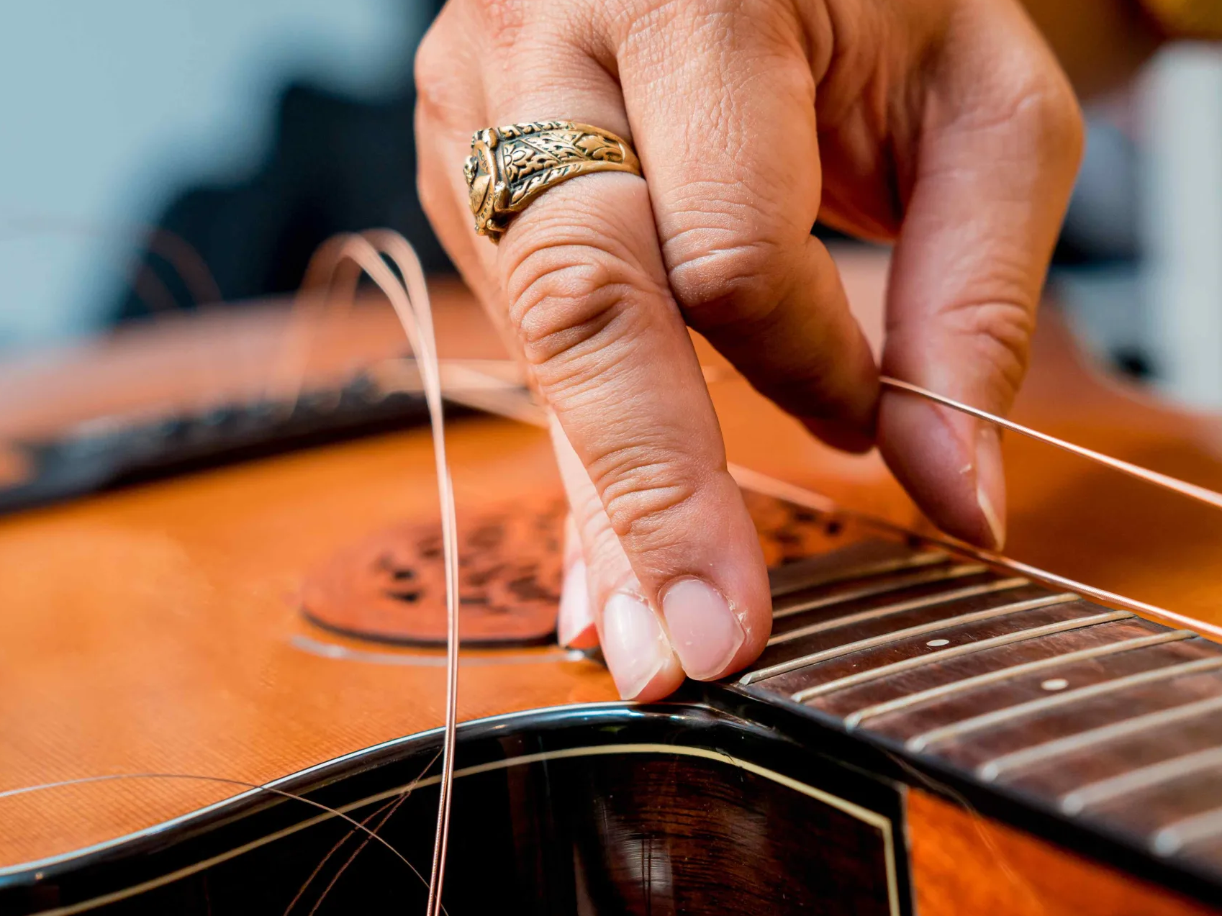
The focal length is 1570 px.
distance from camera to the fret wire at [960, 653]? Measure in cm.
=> 19.5
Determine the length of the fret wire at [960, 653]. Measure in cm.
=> 5.0
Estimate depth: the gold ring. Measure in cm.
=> 21.3
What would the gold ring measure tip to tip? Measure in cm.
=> 2.2
